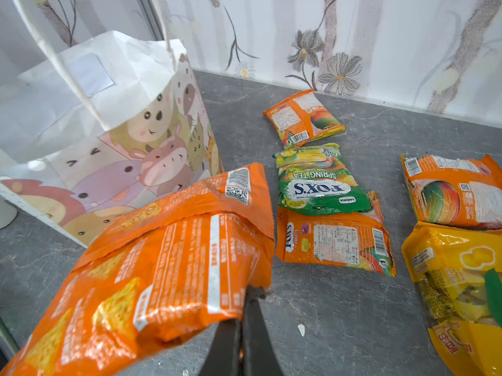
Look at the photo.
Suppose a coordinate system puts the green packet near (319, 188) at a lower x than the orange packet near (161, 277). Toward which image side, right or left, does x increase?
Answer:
left
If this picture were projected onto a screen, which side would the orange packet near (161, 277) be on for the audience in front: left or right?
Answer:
left
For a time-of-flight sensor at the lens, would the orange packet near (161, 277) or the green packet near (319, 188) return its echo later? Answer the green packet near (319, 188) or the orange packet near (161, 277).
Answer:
the green packet
